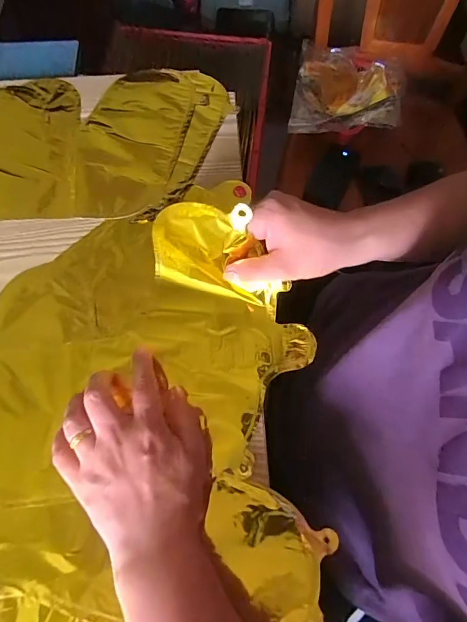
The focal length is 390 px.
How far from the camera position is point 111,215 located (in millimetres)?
412

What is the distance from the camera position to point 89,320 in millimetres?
378

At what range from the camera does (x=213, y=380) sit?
35.5 centimetres

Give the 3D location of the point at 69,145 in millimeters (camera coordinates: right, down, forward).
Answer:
(-184, -191, 438)

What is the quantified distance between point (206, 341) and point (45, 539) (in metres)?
0.187

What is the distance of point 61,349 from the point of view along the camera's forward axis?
1.215 ft

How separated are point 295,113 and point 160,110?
43.1 centimetres

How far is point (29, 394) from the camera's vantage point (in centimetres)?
36.4

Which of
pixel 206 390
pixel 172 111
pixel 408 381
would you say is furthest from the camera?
pixel 172 111

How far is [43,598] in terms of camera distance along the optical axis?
12.31 inches

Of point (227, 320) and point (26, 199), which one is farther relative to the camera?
point (26, 199)

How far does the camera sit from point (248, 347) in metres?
0.356

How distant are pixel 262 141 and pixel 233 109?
0.342 m

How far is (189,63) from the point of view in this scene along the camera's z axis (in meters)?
0.973

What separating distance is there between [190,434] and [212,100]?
37.8 centimetres

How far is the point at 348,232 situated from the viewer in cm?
30.8

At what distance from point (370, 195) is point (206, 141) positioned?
0.570 metres

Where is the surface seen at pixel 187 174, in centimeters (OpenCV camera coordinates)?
(-5.0, -15.5, 42.1)

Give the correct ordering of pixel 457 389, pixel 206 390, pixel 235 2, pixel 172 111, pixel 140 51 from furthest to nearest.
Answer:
pixel 235 2
pixel 140 51
pixel 172 111
pixel 206 390
pixel 457 389

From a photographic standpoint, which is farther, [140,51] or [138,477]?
[140,51]

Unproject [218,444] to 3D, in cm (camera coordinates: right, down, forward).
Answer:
(-1.0, 10.7, 34.0)

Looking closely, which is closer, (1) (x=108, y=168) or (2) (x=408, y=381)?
(2) (x=408, y=381)

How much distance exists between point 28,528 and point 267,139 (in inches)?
27.97
